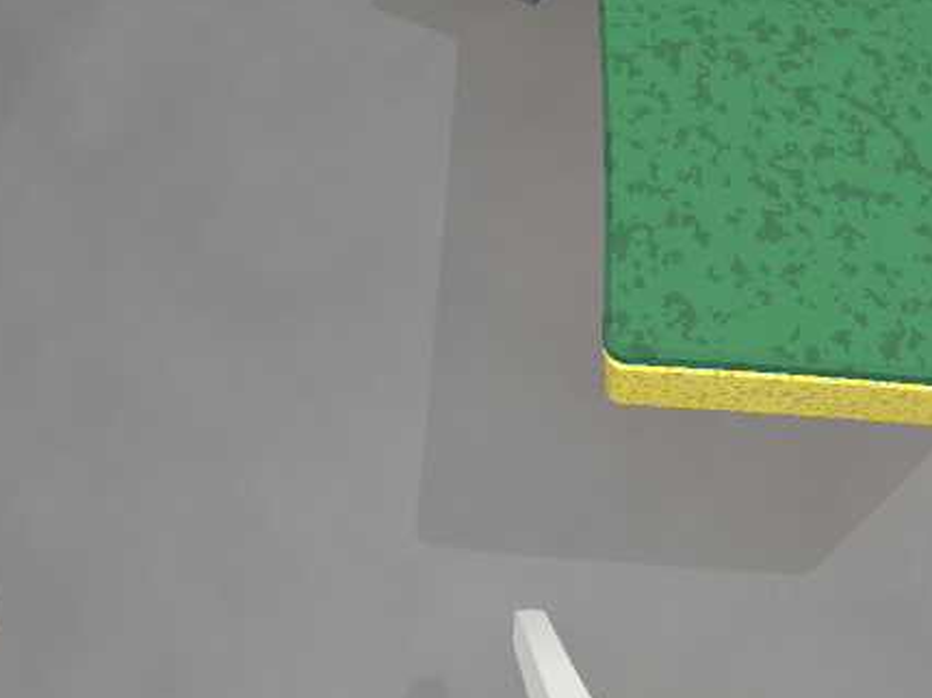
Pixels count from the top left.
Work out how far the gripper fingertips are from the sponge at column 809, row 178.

10.0 cm.

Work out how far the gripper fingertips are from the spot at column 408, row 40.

12.1 cm.

